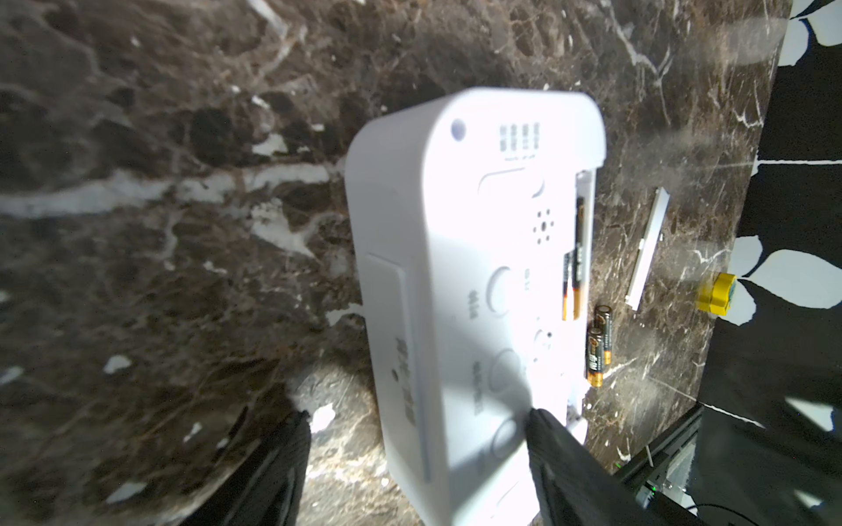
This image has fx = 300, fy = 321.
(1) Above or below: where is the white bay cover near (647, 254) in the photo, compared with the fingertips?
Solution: The white bay cover near (647, 254) appears above the fingertips in the photo.
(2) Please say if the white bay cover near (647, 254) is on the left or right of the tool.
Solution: I'm going with right.
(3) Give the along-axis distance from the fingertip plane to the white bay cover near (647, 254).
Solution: 16.2 cm along the approach axis.
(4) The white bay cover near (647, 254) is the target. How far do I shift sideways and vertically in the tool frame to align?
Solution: Go 20.0 cm to the right and 2.5 cm down.
